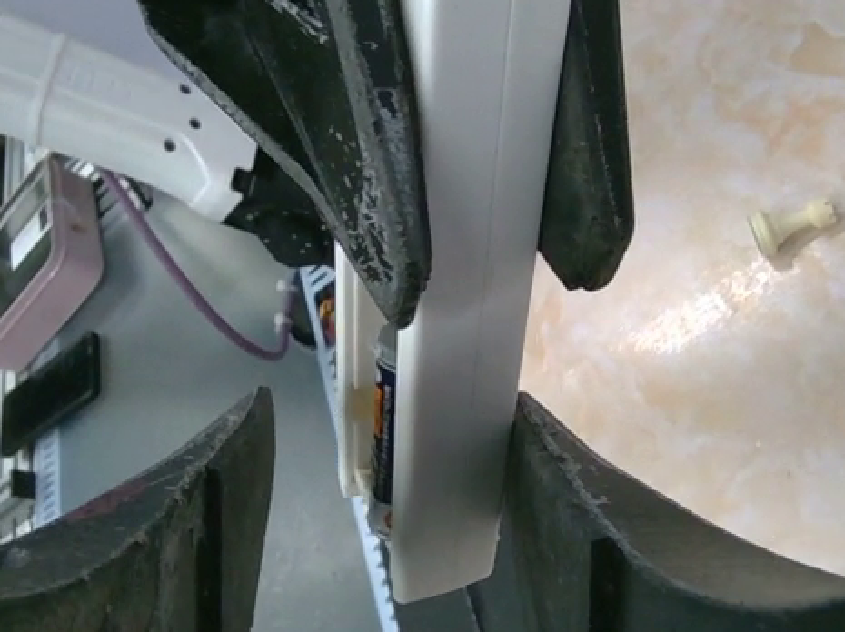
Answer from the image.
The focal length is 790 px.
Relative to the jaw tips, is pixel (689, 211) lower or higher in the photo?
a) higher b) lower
a)

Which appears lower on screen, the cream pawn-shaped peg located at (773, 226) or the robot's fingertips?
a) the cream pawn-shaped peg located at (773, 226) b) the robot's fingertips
b)

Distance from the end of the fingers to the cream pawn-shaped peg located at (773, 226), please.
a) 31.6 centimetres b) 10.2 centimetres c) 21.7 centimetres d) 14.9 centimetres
a)

